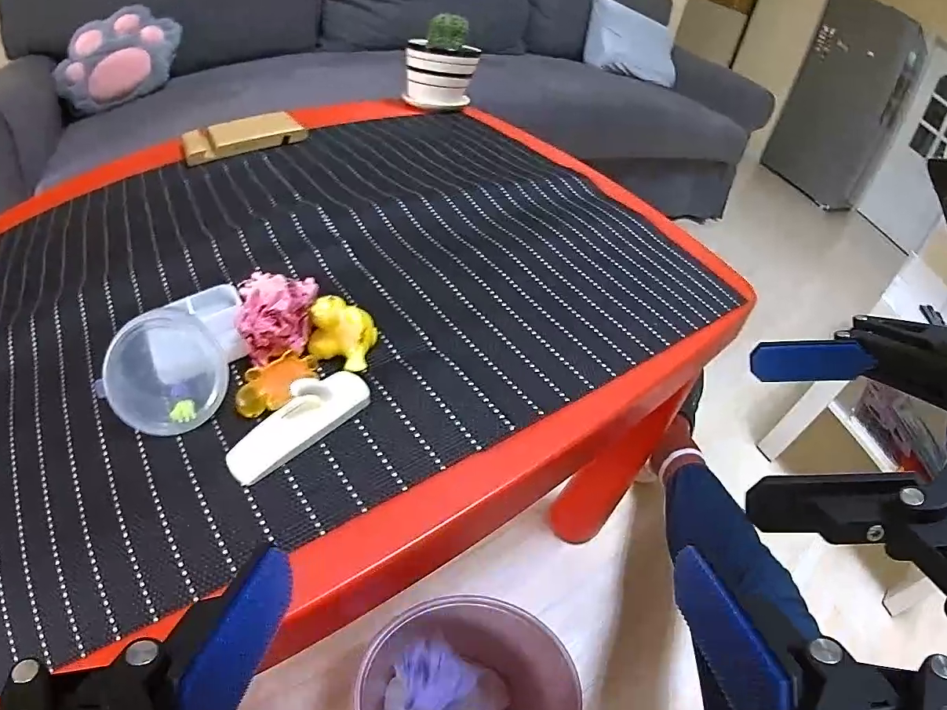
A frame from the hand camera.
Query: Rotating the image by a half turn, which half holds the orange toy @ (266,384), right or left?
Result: right
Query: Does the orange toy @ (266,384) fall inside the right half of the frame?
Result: no
